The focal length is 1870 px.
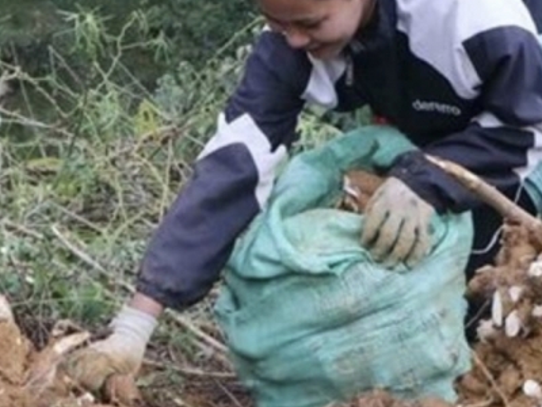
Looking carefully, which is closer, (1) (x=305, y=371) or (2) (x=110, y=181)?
(1) (x=305, y=371)

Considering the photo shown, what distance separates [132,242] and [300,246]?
3.46ft

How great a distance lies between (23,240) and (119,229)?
0.30m

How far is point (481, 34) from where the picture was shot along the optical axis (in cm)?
286

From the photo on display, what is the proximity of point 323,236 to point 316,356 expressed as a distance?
19 cm

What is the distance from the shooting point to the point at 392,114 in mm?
3153

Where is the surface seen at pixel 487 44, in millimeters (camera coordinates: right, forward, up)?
(331, 2866, 243)

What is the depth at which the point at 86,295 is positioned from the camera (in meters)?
3.46

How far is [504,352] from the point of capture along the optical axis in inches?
98.8

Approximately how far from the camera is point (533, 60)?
2892mm

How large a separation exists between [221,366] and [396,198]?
0.67 metres

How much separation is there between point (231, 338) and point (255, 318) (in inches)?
3.3

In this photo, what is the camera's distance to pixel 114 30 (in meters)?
13.0

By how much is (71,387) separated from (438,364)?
1.85 ft

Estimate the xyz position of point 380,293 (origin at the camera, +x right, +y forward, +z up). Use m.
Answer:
(0.17, 2.86, -0.14)

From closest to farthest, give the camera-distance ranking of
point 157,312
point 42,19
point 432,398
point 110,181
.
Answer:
point 432,398
point 157,312
point 110,181
point 42,19

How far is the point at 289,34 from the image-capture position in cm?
289

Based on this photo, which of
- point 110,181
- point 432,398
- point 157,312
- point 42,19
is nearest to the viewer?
point 432,398

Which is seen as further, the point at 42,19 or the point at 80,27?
the point at 42,19

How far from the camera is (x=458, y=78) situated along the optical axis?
296 cm

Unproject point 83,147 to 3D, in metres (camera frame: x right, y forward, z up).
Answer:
(-0.45, 4.45, 0.13)

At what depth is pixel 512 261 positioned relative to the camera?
98.7 inches

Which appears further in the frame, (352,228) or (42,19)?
(42,19)
